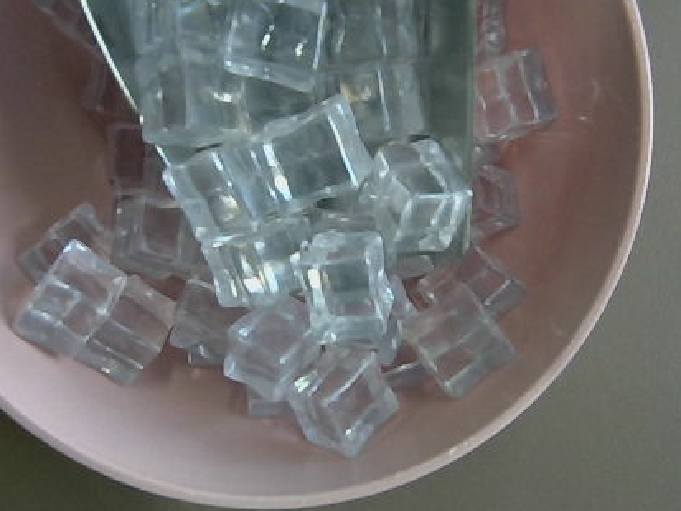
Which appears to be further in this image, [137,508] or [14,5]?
[137,508]

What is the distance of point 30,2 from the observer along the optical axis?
23.6cm

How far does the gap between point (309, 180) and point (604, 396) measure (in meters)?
0.175

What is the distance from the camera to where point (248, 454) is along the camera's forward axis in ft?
0.736

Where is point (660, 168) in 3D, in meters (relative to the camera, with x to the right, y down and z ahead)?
(0.128, -0.035, 0.305)

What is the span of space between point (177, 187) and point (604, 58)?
126 mm

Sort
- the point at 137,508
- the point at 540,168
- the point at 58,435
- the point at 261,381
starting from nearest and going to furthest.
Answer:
the point at 58,435, the point at 261,381, the point at 540,168, the point at 137,508

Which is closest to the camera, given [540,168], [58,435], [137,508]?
[58,435]

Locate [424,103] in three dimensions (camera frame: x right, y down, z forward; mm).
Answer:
(23, -42, 210)

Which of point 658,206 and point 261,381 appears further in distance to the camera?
point 658,206

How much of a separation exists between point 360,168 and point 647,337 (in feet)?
0.560

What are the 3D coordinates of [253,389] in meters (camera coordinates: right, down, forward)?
(-0.028, 0.043, 0.245)

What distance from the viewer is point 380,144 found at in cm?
20.7

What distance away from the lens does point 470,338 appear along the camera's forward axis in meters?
0.224

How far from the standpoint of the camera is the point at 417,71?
0.209 m

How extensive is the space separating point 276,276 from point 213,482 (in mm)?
59

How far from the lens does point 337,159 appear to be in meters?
0.200

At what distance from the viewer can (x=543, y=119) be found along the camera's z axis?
0.243 metres

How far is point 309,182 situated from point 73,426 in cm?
9.1

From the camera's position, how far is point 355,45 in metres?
0.205

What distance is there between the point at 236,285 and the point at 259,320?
0.013 meters

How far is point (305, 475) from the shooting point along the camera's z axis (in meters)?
0.213

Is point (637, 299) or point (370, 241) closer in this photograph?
point (370, 241)
